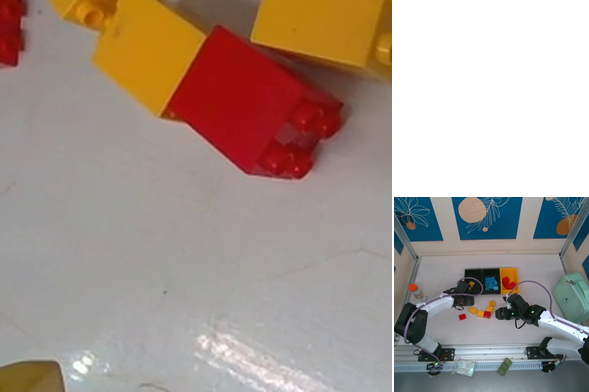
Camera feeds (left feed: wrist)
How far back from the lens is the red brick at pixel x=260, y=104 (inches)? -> 7.8 in.
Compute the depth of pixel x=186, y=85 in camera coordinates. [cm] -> 21.4 cm.
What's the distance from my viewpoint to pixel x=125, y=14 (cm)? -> 22.8 cm.
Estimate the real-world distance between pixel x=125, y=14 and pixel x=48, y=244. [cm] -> 10.8 cm.
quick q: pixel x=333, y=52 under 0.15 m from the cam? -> No.
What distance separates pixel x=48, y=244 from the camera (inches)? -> 11.3 in.
